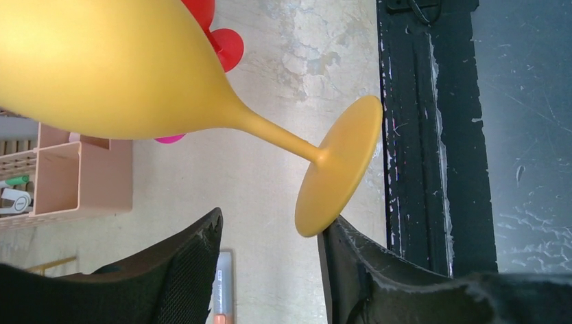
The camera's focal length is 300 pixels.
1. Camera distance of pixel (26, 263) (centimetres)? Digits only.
44.6
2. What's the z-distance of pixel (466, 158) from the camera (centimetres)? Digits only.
33.9
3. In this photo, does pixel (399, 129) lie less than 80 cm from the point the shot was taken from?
yes
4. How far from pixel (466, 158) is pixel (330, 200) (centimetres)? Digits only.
29.3
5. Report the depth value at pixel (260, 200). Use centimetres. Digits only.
38.9
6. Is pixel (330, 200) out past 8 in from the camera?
no
